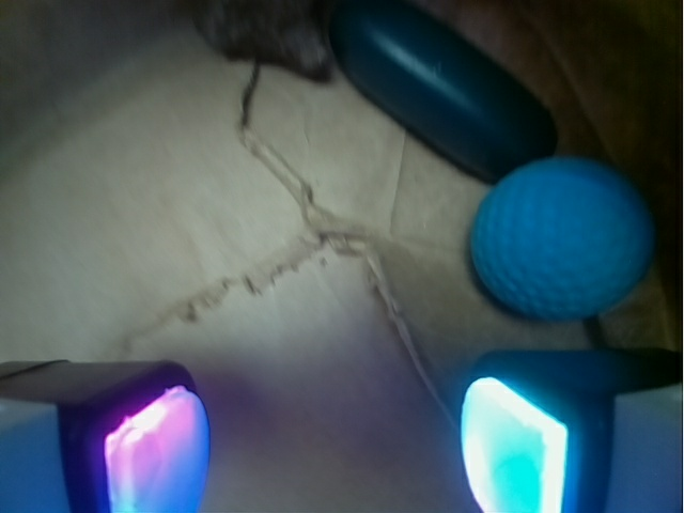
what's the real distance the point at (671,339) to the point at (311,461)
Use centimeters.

10.1

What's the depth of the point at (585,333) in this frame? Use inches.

3.9

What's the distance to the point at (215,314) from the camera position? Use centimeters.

9.5

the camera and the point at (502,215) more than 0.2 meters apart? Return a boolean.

False

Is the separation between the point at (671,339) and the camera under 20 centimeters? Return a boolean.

True

